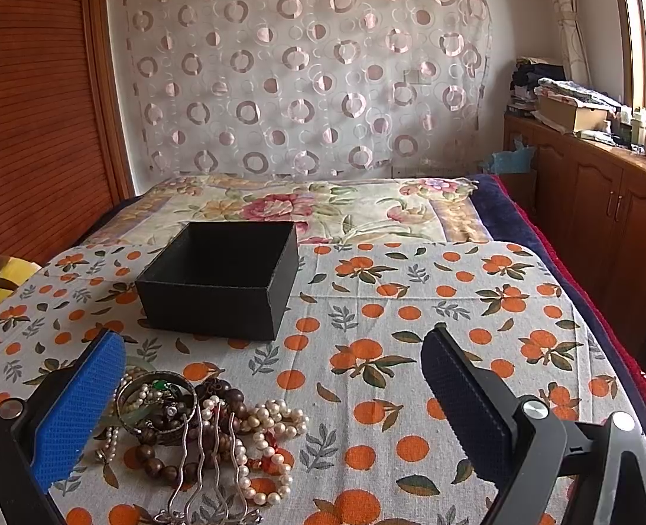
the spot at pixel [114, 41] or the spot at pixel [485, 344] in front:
spot at pixel [485, 344]
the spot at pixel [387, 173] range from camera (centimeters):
221
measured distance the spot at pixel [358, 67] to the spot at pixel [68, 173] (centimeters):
164
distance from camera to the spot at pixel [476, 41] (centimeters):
174
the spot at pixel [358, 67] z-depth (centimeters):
190
